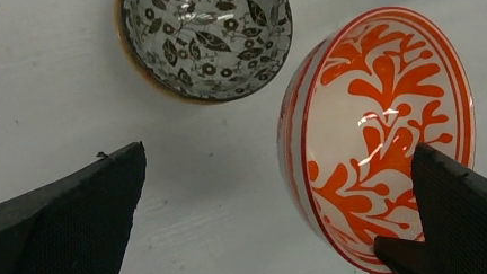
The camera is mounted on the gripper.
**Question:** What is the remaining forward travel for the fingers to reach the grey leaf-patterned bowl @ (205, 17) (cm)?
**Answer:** 19.6 cm

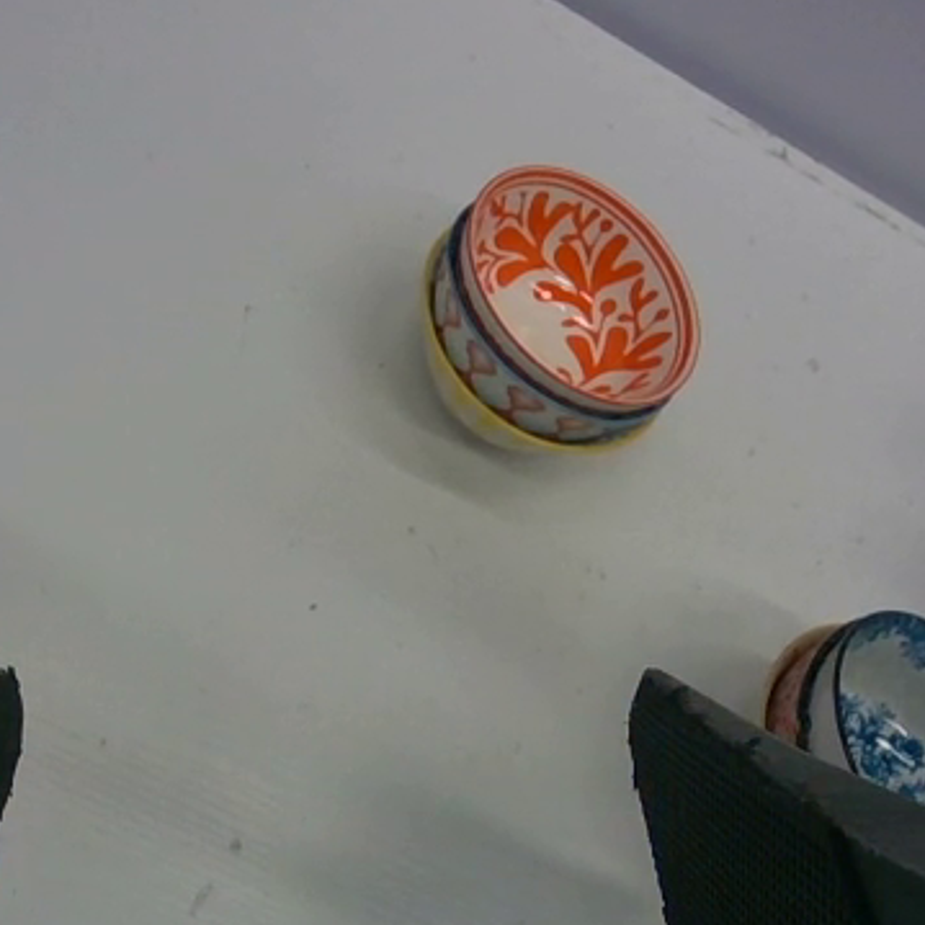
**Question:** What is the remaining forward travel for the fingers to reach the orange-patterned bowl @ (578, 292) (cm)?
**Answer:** 32.3 cm

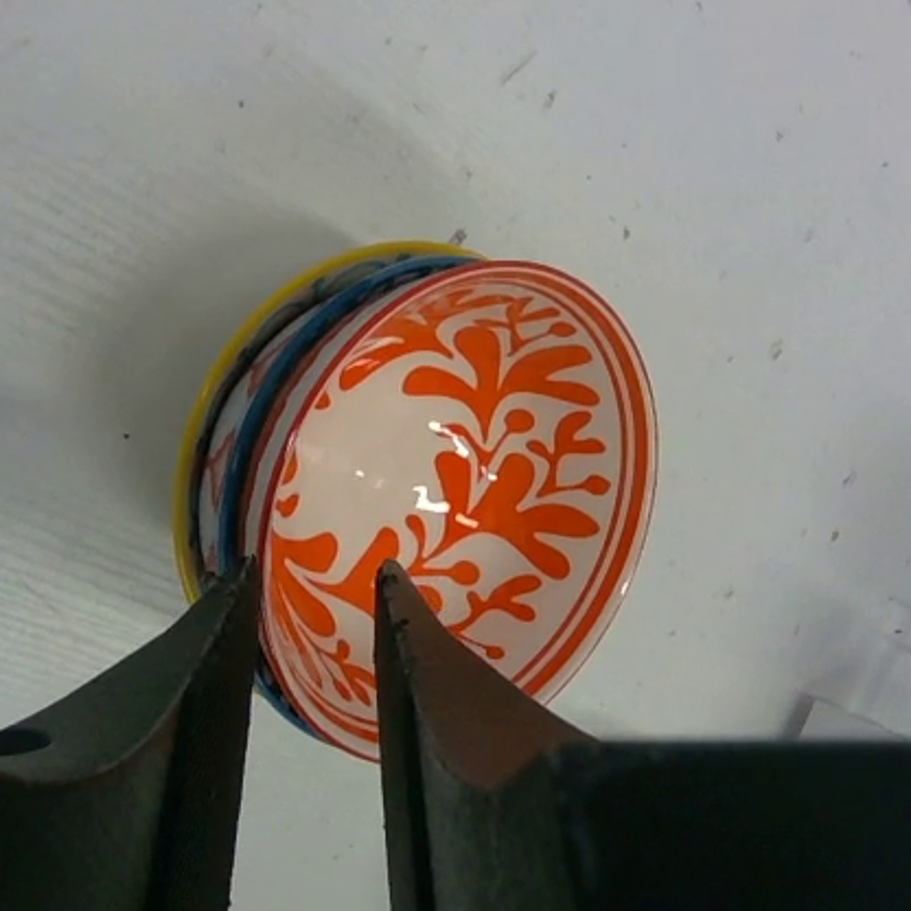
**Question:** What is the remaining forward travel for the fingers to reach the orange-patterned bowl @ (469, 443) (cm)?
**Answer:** 8.0 cm

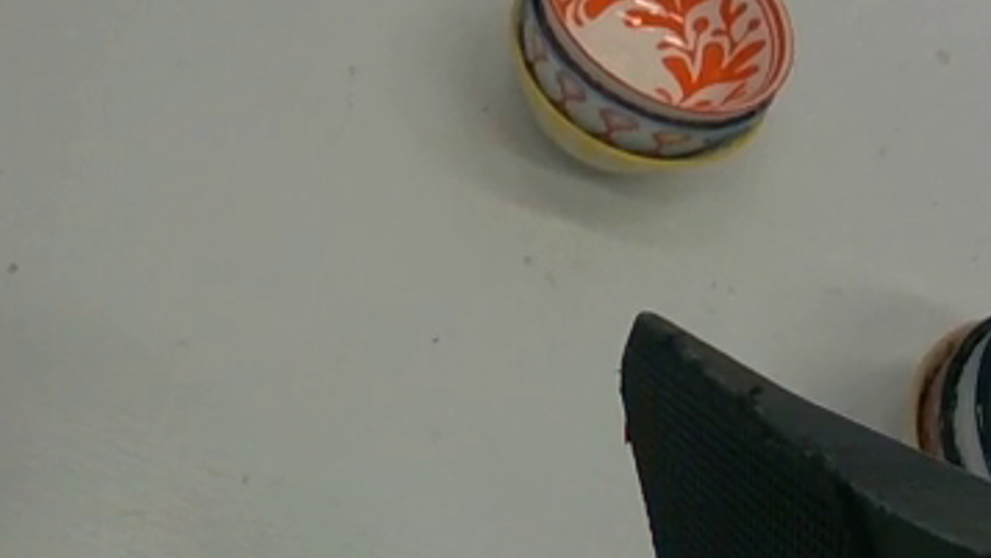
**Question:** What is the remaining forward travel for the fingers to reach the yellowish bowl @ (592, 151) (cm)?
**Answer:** 24.7 cm

